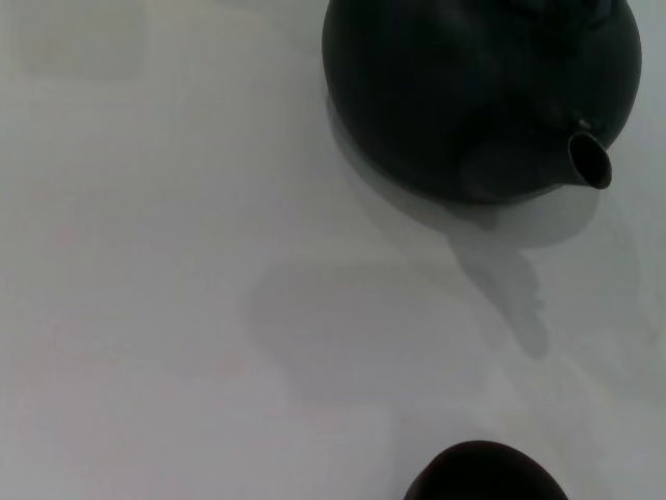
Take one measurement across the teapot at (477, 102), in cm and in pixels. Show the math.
Physical size ≈ 11.5 cm
Opposite edges: (333, 102), (633, 102)
Apparent size = 633 - 333 = 300 px
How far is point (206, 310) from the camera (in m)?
0.209
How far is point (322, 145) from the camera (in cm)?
26.9
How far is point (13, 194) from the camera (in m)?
0.213
